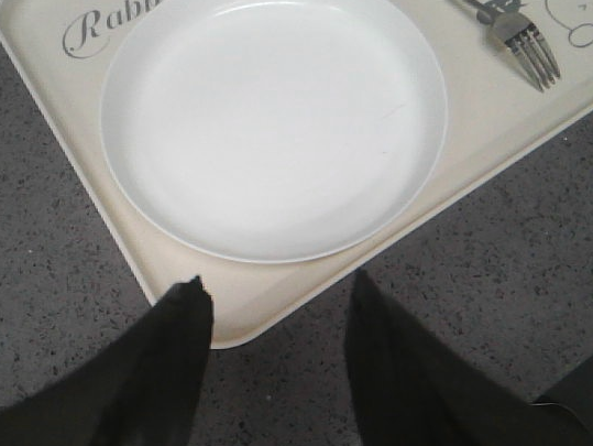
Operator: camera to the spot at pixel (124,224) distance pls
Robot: 27.7 cm.
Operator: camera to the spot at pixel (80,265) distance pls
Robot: 27.2 cm.
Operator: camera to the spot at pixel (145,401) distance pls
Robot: 8.5 cm.
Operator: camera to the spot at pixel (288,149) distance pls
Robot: 29.3 cm.
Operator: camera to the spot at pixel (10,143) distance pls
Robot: 29.8 cm.
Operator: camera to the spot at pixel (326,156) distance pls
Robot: 29.1 cm.
